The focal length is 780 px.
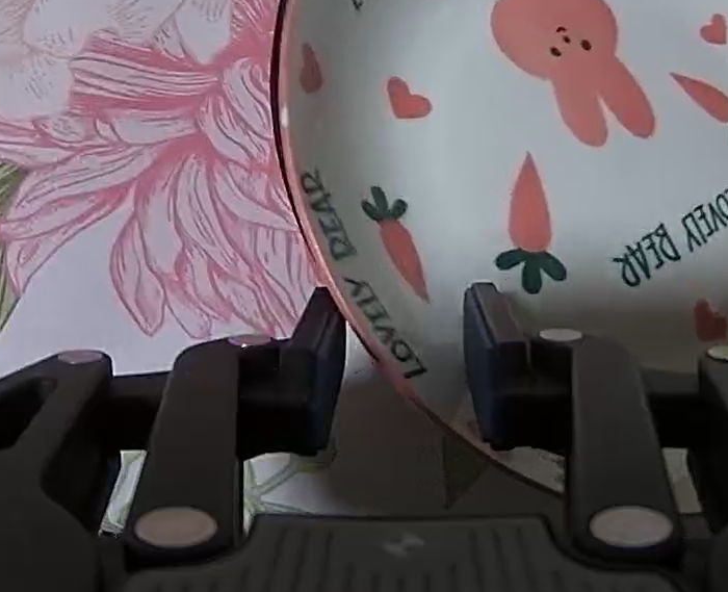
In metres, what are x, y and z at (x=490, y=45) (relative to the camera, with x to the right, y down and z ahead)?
(0.035, -0.069, 0.205)

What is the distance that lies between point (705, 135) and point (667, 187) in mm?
25

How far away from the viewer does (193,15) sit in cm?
21.3

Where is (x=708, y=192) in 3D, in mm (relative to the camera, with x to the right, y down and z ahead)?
(101, -27, 210)

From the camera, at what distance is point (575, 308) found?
191 millimetres

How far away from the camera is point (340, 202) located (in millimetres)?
172

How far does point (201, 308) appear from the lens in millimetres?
202

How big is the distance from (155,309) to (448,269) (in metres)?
0.076

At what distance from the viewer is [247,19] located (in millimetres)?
216

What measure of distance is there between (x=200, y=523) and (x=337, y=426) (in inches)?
5.39

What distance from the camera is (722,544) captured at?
2.38 inches

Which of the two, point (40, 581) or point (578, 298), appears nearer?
point (40, 581)

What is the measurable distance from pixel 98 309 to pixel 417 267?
0.274ft

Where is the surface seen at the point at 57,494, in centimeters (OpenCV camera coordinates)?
(-3.2, 2.2, 7.6)

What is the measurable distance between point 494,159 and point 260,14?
3.24 inches

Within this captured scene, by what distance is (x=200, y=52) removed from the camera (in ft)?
0.694

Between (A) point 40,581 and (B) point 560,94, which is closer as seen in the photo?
(A) point 40,581

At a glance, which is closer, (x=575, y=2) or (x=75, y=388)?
(x=75, y=388)

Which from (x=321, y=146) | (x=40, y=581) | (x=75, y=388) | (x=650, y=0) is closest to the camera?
(x=40, y=581)

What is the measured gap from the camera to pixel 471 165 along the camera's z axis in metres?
0.199

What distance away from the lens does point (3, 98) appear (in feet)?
0.645

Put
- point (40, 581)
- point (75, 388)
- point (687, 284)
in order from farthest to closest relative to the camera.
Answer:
point (687, 284) > point (75, 388) > point (40, 581)

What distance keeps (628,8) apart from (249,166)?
12.6 centimetres
